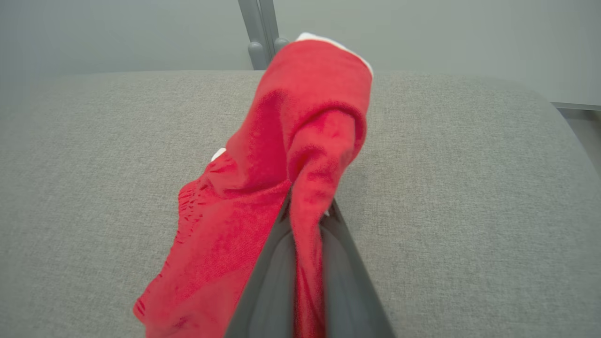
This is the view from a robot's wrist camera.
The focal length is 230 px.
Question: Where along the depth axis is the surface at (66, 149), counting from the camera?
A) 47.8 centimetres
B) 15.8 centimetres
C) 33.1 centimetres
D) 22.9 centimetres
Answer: D

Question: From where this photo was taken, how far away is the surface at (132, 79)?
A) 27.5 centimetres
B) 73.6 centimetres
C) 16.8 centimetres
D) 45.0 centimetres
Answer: A

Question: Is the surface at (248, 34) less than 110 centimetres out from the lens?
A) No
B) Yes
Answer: B

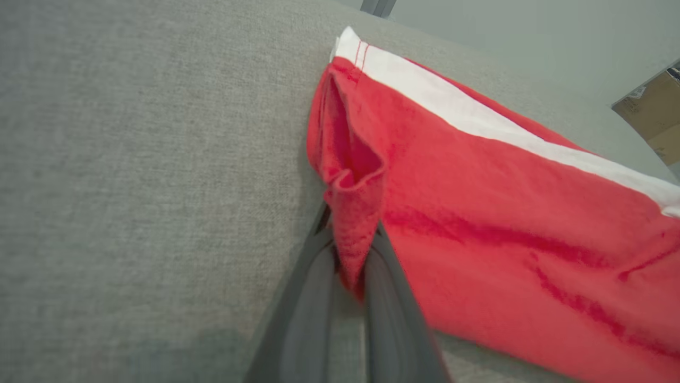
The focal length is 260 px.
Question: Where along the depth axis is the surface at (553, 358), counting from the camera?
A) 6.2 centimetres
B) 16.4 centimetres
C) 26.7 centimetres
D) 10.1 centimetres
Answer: D

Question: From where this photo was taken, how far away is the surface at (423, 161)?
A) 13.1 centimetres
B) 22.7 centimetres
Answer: A

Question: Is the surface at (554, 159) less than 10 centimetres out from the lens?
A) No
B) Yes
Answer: A

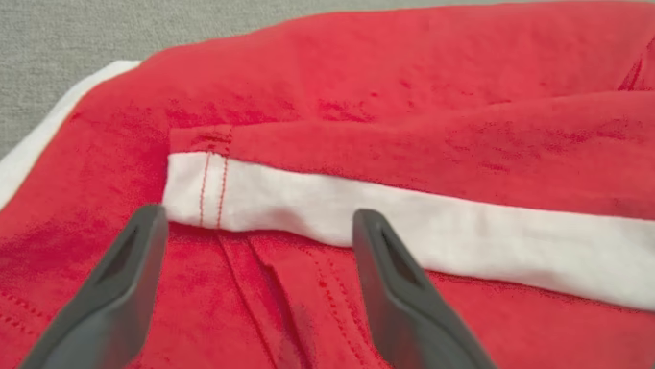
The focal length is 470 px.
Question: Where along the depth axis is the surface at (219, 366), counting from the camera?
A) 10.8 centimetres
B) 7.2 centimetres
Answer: A

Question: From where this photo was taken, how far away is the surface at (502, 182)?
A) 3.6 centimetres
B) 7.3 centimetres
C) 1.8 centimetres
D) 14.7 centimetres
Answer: D

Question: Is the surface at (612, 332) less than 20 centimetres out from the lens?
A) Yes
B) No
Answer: A

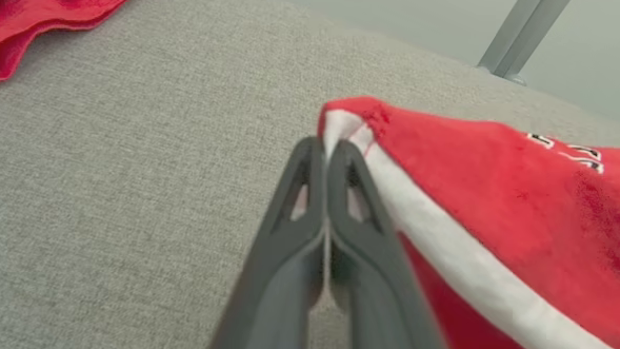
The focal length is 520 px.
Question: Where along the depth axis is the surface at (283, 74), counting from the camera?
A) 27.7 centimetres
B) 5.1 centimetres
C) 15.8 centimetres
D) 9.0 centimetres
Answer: A

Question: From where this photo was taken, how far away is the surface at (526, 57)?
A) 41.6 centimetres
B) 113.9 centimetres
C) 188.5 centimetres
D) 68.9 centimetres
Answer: D

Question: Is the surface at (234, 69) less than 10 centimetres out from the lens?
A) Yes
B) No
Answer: B

